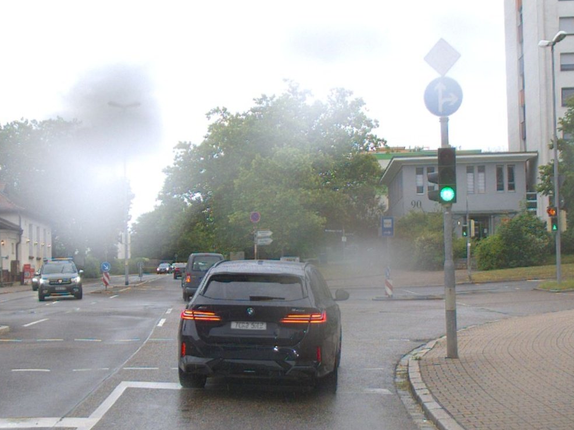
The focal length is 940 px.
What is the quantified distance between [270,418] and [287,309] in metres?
1.11

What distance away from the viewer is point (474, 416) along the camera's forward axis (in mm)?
8784

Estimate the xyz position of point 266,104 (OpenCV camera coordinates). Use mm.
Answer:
(-1739, -8620, 77435)

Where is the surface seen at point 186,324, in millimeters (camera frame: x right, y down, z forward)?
(-1087, 1131, 10103)

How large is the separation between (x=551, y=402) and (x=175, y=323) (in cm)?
394

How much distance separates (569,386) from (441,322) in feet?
41.3

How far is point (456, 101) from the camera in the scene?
48.0 feet

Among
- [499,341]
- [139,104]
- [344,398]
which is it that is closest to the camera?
[344,398]

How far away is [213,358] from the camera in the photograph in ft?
32.8

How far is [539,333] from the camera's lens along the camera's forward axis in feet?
57.0

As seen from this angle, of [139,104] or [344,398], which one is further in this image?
[139,104]

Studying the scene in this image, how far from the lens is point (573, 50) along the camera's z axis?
244 ft

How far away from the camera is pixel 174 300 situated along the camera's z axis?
10.1 meters

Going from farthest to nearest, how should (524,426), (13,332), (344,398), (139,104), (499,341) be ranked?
(139,104), (13,332), (499,341), (344,398), (524,426)

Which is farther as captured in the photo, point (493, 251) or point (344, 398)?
point (493, 251)

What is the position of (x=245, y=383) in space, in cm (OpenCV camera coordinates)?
(-44, 171, 994)

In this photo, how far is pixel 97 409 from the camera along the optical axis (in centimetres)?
936

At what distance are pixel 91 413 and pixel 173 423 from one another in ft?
3.33

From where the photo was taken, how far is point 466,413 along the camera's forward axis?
29.9 feet

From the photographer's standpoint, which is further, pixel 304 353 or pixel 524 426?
pixel 304 353

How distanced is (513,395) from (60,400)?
4841 millimetres

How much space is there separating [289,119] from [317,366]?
67.9 m

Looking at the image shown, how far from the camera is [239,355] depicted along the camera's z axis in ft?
32.7
